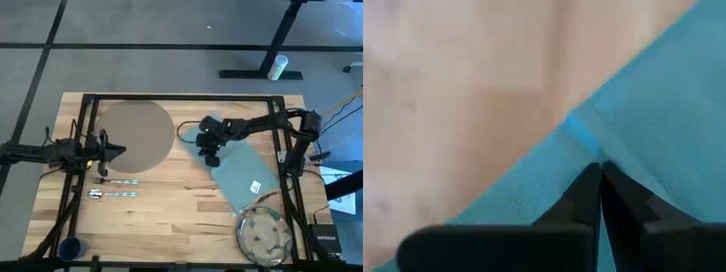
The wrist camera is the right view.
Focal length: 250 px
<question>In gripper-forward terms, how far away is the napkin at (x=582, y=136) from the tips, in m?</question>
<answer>Approximately 0.009 m</answer>
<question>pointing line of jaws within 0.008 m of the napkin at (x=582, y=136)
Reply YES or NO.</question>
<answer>NO</answer>
